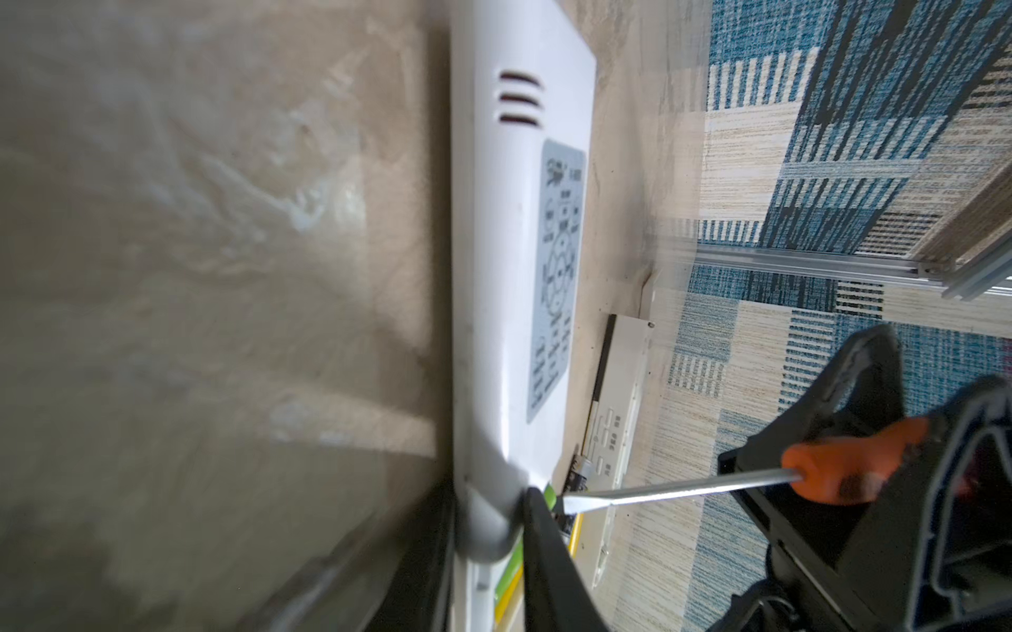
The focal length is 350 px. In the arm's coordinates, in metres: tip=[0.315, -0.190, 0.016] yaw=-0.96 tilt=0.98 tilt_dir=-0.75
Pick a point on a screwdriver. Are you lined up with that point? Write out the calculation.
Screwdriver: pixel (838, 470)
Spot straight below the gripper: (452, 492)
Gap right in the picture: about 0.101 m
Gap up in the picture: about -0.016 m, after correcting for the viewing angle (in raw pixels, the point is above the landing spot)
Picture right, in the arm's axes = (cos(yaw), sin(yaw)) = (cos(-0.96), sin(-0.96)) = (0.574, -0.819)
Picture up, in the arm's axes = (-sin(yaw), cos(yaw)) = (0.819, 0.574)
Move = gap right * picture right + gap up * picture up = 0.101 * (0.574, -0.819) + (-0.016) * (0.819, 0.574) = (0.045, -0.092) m
New position = tip + move = (0.315, -0.190) + (0.045, -0.092) = (0.360, -0.282) m
Length of the move = sqrt(0.045^2 + (-0.092)^2) = 0.102 m
Lined up (within 0.02 m)? 0.102 >= 0.02, so no
